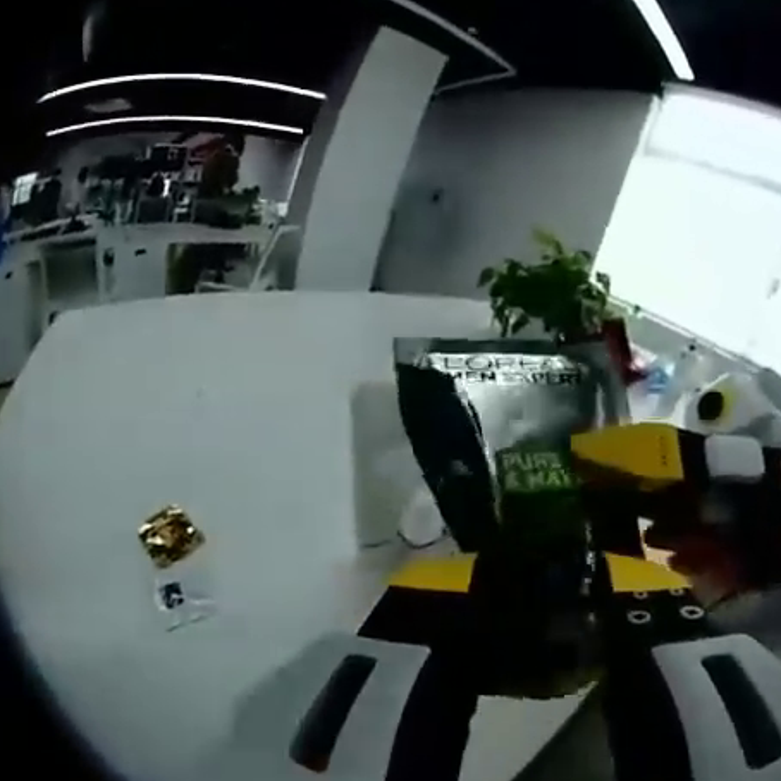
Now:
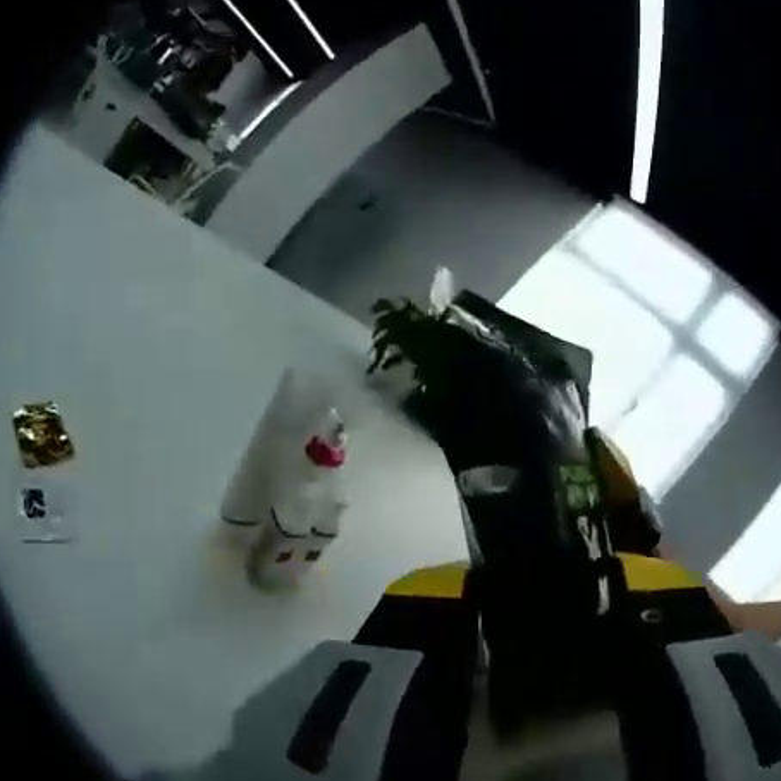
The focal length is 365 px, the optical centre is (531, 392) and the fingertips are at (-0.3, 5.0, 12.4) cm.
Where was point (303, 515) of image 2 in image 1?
[427, 522]
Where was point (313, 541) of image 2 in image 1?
[449, 543]
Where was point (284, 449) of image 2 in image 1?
[388, 465]
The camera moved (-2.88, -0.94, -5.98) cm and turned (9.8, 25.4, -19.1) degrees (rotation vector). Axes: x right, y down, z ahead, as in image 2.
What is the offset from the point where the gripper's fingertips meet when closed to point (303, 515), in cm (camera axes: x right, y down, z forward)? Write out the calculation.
Match in image 1: (427, 522)
Lens distortion: too large to triangulate
Depth by eye ≈ 22.1 cm
Right of the camera ≈ -16.9 cm
Down from the camera ≈ 9.1 cm
From the fingertips = (right, down, depth) - fingertips = (-16.9, 9.1, 22.1) - (-0.3, 5.0, 12.4) = (-16.6, 4.1, 9.7) cm
Would closing now pinch that exact spot? no
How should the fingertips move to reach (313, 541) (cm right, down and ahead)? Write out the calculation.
Match in image 1: (449, 543)
Lens distortion: too large to triangulate
Depth by eye ≈ 24.4 cm
Right of the camera ≈ -17.9 cm
Down from the camera ≈ 12.3 cm
From the fingertips = (right, down, depth) - fingertips = (-17.9, 12.3, 24.4) - (-0.3, 5.0, 12.4) = (-17.6, 7.3, 12.0) cm
Would closing now pinch that exact spot? no
